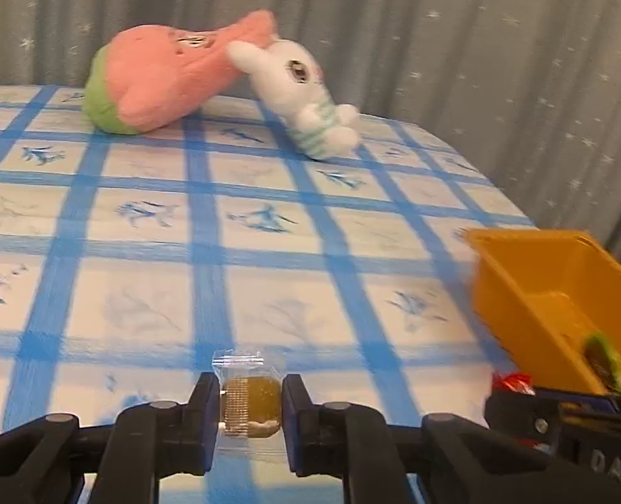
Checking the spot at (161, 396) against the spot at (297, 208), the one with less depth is the spot at (161, 396).
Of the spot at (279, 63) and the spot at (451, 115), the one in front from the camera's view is the spot at (279, 63).
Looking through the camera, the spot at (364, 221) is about 50 centimeters away.
